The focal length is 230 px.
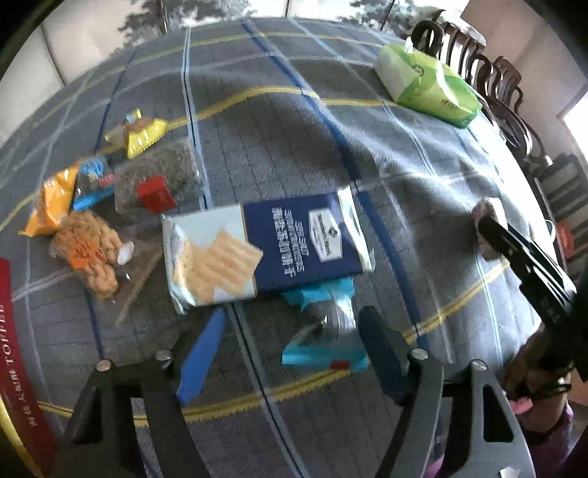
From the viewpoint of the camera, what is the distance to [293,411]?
0.107m

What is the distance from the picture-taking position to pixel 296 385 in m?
0.113

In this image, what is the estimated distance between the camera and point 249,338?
11.8cm

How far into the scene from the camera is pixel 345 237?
0.124 metres

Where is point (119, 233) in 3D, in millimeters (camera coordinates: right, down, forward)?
(-118, -11, 120)

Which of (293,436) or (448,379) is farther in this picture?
(293,436)

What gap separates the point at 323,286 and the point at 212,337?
0.061 metres

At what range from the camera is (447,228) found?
0.154m

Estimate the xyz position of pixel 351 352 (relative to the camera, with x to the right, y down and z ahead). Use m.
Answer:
(0.027, 0.048, 0.096)

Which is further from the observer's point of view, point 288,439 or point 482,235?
point 482,235

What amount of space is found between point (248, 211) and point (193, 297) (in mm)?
55

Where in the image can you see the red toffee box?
(17, 368)

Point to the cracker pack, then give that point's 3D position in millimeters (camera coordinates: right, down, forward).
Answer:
(265, 250), at (-14, 0, 116)

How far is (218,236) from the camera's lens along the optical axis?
11.4cm

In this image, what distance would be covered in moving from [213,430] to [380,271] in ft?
0.474

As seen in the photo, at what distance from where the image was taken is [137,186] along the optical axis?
107 millimetres

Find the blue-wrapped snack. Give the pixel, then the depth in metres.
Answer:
(323,353), 0.096 metres

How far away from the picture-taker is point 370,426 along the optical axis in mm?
108

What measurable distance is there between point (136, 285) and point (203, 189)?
0.076 metres
